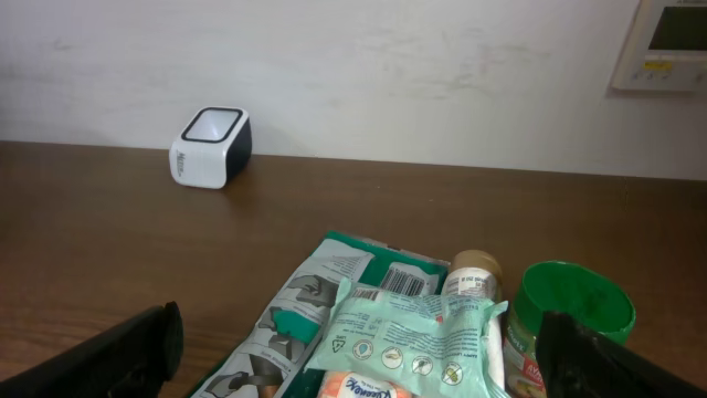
1. From this vantage point, how far off is point <452, 75>? (Unit: centimeters)
About 54 centimeters.
2. Is point <519, 357> nearer the camera than point <215, 50>, or is it the reverse?
Closer: point <519, 357>
3. Who's closer to the camera, point <187, 190> or point <504, 306>?
Point <504, 306> is closer to the camera.
4. Estimate the distance that separates point <215, 50> and point <187, 190>. (Unit: centimeters)
About 23 centimeters, straight-line.
5. How much distance separates the camera from point <671, 107>? (Unit: centimeters)
Looks like 53 centimeters.
6. What's the camera's distance to point <355, 84>? (Unit: centimeters)
It's about 57 centimeters away.
7. Point <355, 84> and point <452, 75>: distance? (Unit: centimeters)
The distance is about 15 centimeters.
